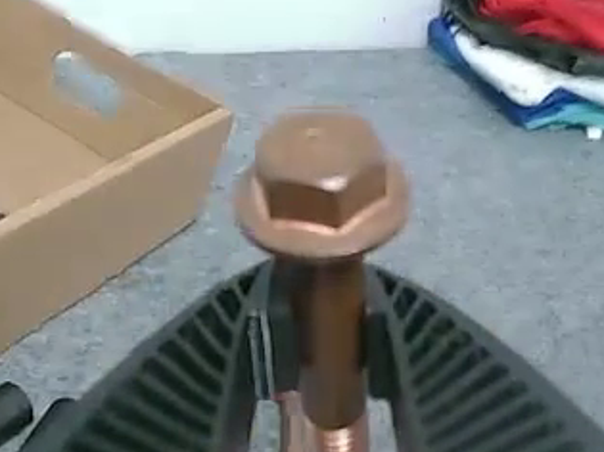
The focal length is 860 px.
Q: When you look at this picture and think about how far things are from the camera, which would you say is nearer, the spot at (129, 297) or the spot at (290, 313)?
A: spot at (290, 313)
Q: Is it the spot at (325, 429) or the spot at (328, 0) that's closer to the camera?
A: spot at (325, 429)
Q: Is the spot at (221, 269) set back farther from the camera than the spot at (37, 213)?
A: yes
